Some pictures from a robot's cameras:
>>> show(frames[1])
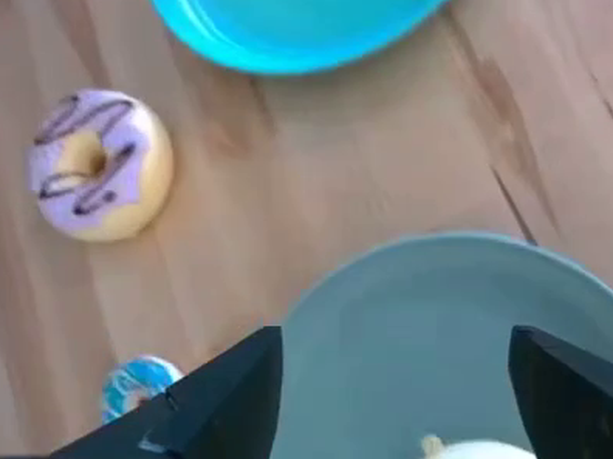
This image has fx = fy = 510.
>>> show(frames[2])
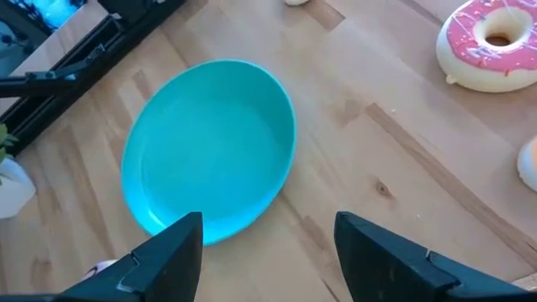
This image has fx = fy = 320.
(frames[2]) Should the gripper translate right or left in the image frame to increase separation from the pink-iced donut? Left
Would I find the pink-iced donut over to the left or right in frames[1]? Left
